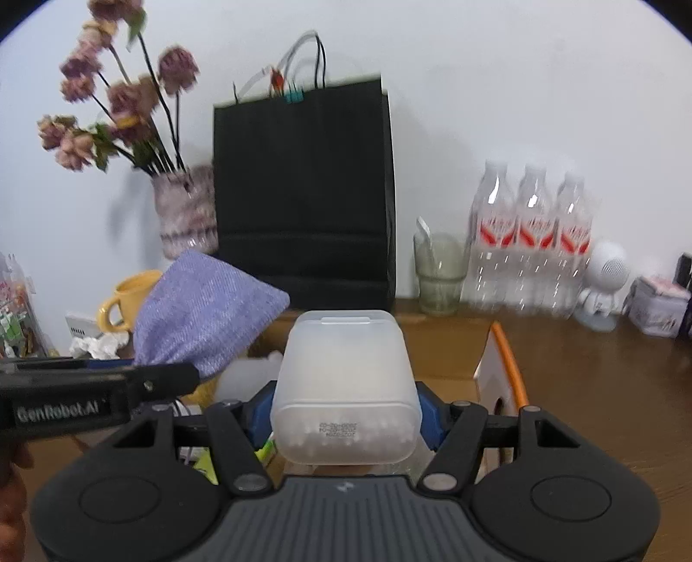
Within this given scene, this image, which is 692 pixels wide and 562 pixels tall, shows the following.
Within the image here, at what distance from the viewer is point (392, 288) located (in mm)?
437

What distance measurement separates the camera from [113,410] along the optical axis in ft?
0.306

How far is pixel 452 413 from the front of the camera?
0.315 ft

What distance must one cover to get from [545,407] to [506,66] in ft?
1.534

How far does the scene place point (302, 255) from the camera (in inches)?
16.93

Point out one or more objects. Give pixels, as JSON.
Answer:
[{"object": "frosted plastic case", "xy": [346, 385]}]

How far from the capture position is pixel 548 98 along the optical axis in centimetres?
33.3

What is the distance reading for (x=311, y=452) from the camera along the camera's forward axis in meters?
0.099

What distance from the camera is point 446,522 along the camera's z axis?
4.4 cm

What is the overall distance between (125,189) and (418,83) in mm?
674

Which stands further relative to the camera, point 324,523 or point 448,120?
point 448,120

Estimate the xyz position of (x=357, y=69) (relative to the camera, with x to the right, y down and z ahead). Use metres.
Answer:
(0.016, -0.372, 0.391)

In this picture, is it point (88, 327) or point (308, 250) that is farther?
point (88, 327)

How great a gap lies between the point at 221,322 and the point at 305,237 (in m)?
0.251

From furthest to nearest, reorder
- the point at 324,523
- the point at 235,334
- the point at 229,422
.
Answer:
the point at 235,334 → the point at 229,422 → the point at 324,523

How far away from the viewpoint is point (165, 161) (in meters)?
0.405

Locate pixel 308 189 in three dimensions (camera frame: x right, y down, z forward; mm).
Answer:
(-49, -156, 389)

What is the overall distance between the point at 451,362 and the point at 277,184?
310 mm
